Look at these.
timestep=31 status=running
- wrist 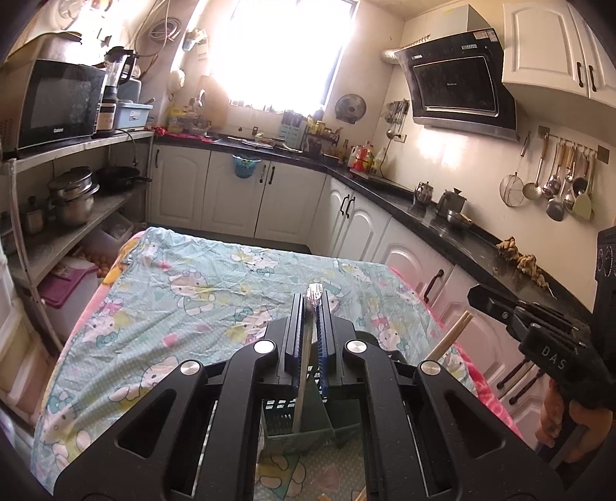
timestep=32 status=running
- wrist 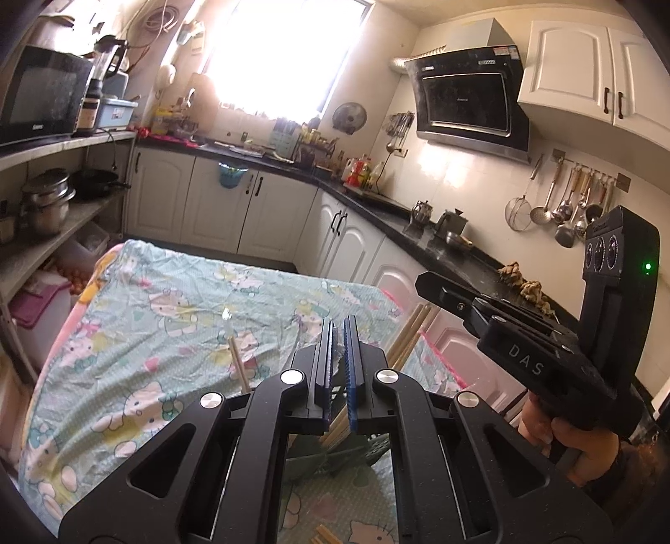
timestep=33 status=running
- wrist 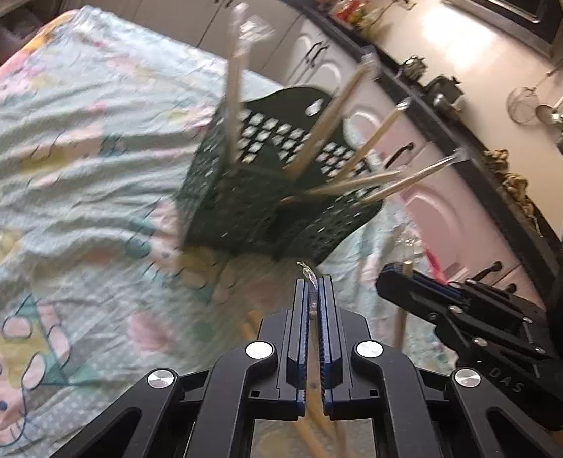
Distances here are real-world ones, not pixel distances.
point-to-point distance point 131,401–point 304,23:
174 centimetres
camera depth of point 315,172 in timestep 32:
185 centimetres
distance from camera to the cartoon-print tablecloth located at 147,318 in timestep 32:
35 centimetres
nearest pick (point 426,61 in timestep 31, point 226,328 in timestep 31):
point 226,328 in timestep 31
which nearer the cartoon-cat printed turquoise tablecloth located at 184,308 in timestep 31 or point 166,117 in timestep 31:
the cartoon-cat printed turquoise tablecloth located at 184,308 in timestep 31
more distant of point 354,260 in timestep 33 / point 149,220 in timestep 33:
point 354,260 in timestep 33
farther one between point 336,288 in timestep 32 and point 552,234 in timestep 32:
point 552,234 in timestep 32
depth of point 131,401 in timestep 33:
6 centimetres
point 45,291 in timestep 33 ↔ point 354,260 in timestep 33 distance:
36 centimetres
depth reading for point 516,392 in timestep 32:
45 centimetres
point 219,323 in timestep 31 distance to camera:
37 centimetres
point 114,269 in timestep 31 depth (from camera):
38 centimetres
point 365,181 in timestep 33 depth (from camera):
23 centimetres
